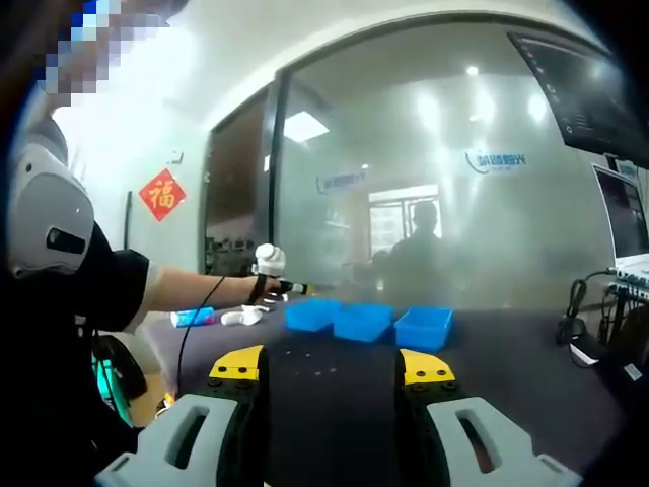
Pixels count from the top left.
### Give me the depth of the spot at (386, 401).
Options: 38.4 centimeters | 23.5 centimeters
23.5 centimeters

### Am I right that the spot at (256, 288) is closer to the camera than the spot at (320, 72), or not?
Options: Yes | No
Yes

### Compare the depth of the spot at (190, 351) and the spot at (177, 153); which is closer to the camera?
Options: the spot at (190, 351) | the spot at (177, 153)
the spot at (190, 351)

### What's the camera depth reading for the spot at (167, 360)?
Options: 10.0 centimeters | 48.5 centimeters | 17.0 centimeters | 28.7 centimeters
28.7 centimeters

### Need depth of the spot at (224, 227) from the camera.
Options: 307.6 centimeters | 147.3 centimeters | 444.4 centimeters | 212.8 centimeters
147.3 centimeters

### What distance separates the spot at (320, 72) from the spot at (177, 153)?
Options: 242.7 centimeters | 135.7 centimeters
135.7 centimeters

